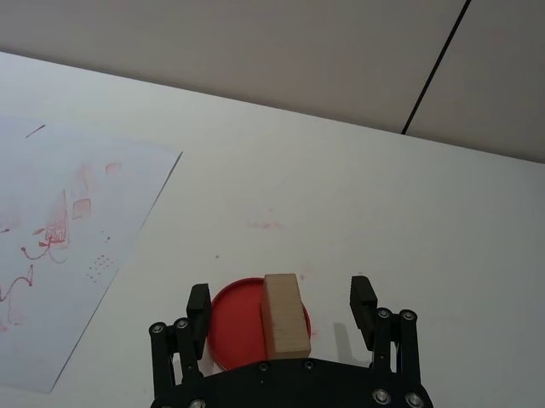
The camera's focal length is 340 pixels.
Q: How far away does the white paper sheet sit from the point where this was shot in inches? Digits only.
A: 10
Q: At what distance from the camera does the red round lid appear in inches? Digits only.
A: 8
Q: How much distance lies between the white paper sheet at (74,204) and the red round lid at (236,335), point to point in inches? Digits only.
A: 6
